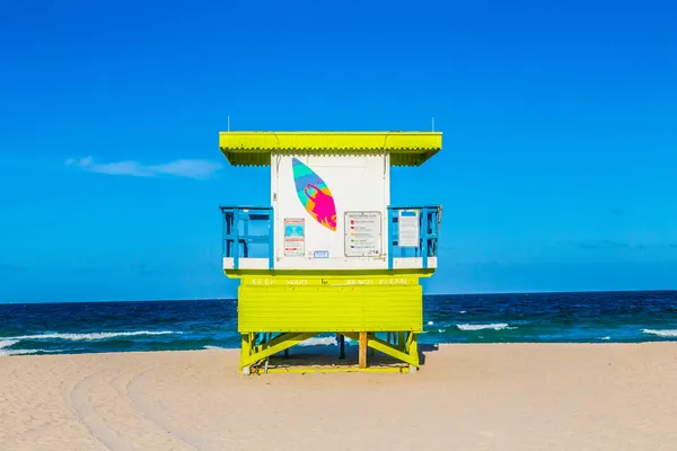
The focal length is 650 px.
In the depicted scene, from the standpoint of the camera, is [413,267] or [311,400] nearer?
[311,400]

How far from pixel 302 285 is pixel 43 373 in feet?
25.5

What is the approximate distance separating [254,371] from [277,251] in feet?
10.5

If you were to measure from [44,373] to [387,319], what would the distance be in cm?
932

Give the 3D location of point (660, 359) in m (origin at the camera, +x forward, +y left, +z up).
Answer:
(18.78, -9.30, -3.86)

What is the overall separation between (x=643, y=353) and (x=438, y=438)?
45.1ft

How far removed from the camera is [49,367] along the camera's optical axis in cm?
1862

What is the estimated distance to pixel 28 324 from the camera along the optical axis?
62.7 metres

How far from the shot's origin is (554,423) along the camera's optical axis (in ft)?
34.1

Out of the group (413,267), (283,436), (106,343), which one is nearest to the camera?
(283,436)

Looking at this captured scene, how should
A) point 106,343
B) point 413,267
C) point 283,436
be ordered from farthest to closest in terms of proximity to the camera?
point 106,343 → point 413,267 → point 283,436

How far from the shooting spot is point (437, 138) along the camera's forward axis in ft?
48.1

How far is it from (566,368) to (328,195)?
8075 millimetres

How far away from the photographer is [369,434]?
32.0 ft

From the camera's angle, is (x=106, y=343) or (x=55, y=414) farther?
(x=106, y=343)

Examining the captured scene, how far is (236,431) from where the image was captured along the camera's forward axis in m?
10.0

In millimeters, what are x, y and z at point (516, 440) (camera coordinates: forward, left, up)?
(9305, -2543, -3075)

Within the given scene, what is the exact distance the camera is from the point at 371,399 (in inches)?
488

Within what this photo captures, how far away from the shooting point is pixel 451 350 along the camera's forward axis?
22641 millimetres

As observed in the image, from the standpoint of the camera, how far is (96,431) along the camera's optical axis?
33.4 feet

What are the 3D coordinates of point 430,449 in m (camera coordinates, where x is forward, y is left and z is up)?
(8.88, -1.25, -3.06)

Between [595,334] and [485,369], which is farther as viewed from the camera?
[595,334]

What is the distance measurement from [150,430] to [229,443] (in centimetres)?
167
